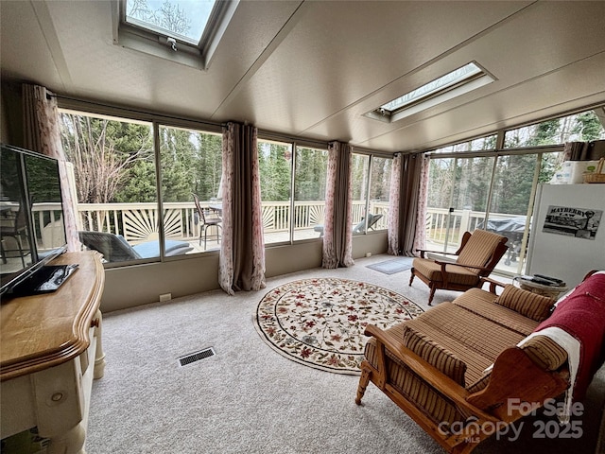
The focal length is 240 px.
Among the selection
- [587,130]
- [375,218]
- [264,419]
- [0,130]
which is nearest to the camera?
[264,419]

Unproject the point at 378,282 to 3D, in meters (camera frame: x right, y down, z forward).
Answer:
(1.15, 0.84, 3.62)

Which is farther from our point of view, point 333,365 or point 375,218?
point 375,218

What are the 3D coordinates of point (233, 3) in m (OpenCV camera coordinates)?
(-0.38, -1.21, 1.30)

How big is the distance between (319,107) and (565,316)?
2448 millimetres

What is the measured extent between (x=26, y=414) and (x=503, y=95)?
12.6 feet

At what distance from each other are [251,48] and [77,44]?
1.04m

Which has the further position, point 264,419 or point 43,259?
point 264,419

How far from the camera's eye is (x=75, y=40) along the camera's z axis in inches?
55.5

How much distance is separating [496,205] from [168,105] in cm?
505

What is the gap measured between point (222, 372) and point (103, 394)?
2.42ft

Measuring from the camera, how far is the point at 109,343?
205 cm

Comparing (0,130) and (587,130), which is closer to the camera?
(0,130)

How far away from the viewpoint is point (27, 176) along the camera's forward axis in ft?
3.76

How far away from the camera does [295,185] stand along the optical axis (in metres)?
3.92

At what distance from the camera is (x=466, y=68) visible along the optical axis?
7.35 feet

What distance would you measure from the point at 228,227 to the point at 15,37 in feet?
6.80

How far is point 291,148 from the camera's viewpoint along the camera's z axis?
3727mm

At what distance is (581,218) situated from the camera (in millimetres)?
2369

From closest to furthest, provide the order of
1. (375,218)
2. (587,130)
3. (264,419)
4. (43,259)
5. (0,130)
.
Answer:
(43,259)
(264,419)
(0,130)
(587,130)
(375,218)

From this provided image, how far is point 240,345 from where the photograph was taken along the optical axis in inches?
83.0

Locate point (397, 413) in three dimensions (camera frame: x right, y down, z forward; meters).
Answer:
(0.60, 1.18, 1.51)

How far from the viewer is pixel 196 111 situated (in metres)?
2.57
